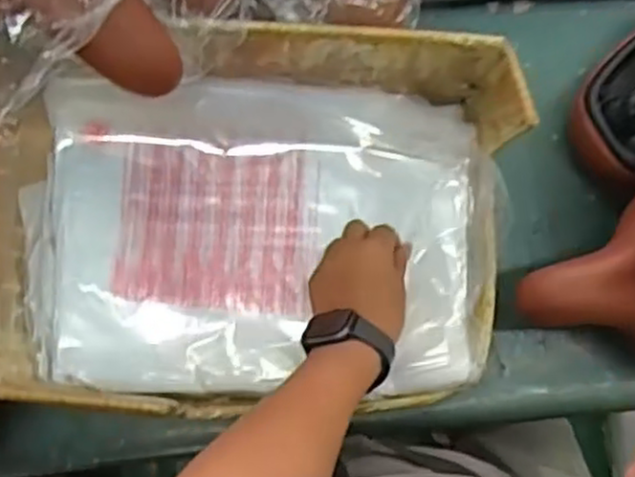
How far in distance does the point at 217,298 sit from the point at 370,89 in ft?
0.799

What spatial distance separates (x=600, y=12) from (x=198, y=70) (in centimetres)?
48.8

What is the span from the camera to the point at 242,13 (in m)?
0.569

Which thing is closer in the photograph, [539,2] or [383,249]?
[383,249]

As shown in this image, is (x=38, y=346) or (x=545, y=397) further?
(x=545, y=397)

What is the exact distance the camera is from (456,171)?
0.734 m

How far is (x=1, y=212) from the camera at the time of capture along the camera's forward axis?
564 millimetres

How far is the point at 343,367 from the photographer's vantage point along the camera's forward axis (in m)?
0.551

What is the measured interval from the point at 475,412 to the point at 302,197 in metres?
0.280

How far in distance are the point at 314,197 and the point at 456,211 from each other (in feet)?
0.461

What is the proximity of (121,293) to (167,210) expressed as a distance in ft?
0.301

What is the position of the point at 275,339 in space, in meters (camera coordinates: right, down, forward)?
(-0.040, 0.098, 0.697)

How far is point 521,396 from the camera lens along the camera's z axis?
744 mm

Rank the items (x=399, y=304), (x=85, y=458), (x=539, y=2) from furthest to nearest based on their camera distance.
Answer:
(x=539, y=2)
(x=85, y=458)
(x=399, y=304)

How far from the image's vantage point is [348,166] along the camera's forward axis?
28.92 inches

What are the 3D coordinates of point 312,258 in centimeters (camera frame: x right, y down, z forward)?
(-0.6, 2.0, 72.0)

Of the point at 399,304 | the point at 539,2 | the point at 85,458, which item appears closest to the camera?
the point at 399,304

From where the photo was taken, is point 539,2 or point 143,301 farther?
point 539,2

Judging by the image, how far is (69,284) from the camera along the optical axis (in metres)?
0.677

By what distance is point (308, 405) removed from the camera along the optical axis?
49.9 centimetres

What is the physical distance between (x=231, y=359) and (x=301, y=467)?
238 mm

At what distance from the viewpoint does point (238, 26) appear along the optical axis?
0.569 m

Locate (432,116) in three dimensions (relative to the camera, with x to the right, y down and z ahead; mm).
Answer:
(107, -113, 691)
